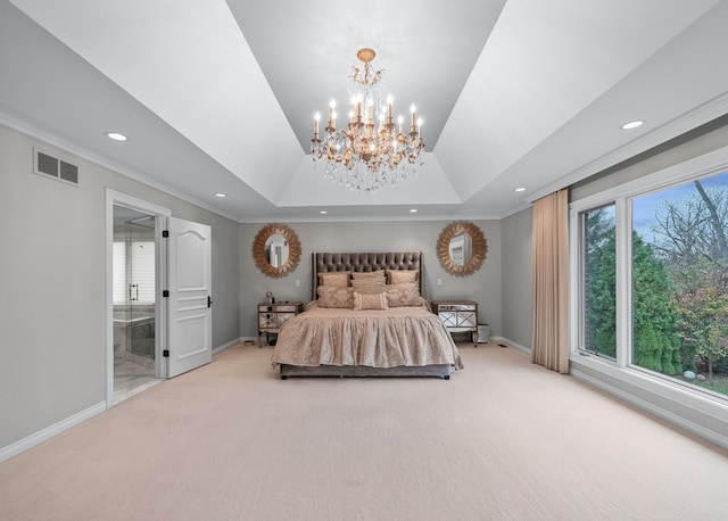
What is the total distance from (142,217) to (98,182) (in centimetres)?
237

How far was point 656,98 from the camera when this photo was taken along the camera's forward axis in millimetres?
2074

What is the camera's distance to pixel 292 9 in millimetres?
2059

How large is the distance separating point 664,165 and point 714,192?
0.41m

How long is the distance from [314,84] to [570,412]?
370 cm

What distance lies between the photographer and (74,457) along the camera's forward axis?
2258 millimetres

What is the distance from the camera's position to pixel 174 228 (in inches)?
161

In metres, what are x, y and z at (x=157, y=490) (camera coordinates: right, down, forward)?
(-1.20, 1.34, 1.92)

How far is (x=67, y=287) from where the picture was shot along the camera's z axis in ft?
8.89

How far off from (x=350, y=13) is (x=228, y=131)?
1.53m

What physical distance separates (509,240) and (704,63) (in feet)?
13.3

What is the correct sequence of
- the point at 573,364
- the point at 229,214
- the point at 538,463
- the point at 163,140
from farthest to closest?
the point at 229,214 → the point at 573,364 → the point at 163,140 → the point at 538,463

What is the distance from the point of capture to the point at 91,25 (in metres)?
1.58

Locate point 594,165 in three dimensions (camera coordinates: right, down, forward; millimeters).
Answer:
(2286, -943, 3275)

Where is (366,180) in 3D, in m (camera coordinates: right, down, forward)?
(0.04, -1.17, 4.84)

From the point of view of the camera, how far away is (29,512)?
1748 mm

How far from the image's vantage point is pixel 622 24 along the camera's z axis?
166cm

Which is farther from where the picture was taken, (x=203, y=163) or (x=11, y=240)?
(x=203, y=163)

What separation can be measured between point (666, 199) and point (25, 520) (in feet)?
16.1

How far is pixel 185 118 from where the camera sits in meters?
2.49

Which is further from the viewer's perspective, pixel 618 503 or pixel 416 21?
pixel 416 21

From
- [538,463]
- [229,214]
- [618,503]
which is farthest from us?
[229,214]

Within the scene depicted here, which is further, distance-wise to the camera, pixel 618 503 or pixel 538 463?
pixel 538 463
